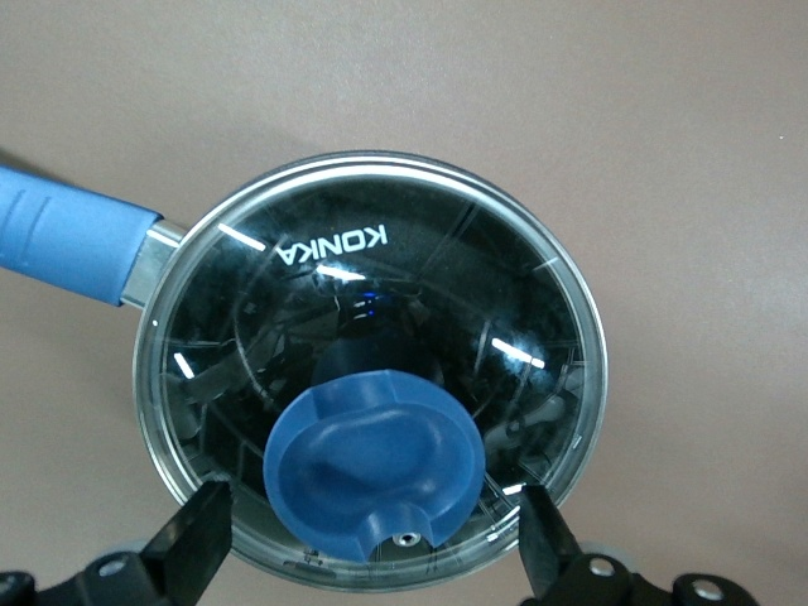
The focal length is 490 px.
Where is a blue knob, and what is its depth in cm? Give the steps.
Position in the image: (374, 457)
Endpoints: (265, 487), (481, 441)
Apparent size = sqrt((481 - 265)^2 + (487 - 441)^2) = 221 px
True size: about 6.1 cm
Depth = focal length * true size / apparent size = 490 * 6.1 / 221 = 13.5 cm
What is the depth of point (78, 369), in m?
0.263
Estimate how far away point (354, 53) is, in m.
0.230
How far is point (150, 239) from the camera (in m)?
0.176
